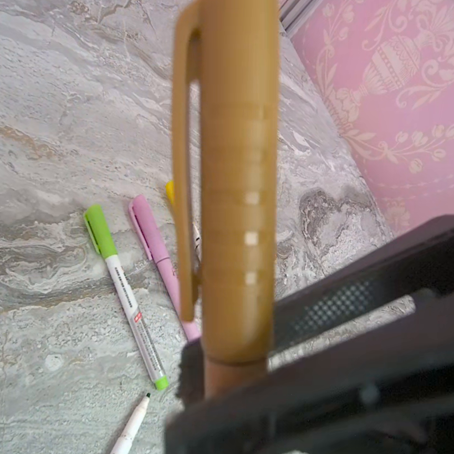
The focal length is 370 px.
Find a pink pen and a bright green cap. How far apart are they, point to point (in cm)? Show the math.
Pink pen: at (139, 209), depth ≈ 31.8 cm
Bright green cap: at (95, 219), depth ≈ 28.9 cm
Gap across the image ≈ 2.8 cm
Depth gap = 31.8 - 28.9 = 2.9 cm
Total distance = √(gap across the image² + depth gap²) = √(2.8² + 2.9²) = 4.0 cm
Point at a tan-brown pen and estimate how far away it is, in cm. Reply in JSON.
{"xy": [228, 25], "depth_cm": 5.5}
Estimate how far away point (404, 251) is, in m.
0.087
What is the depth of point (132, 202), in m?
0.320
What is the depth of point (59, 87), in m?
0.328
